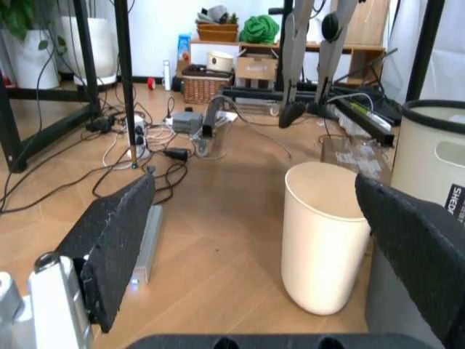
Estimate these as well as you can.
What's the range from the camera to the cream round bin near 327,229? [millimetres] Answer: 491 millimetres or so.
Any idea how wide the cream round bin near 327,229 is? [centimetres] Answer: That'd be about 19.0 centimetres.
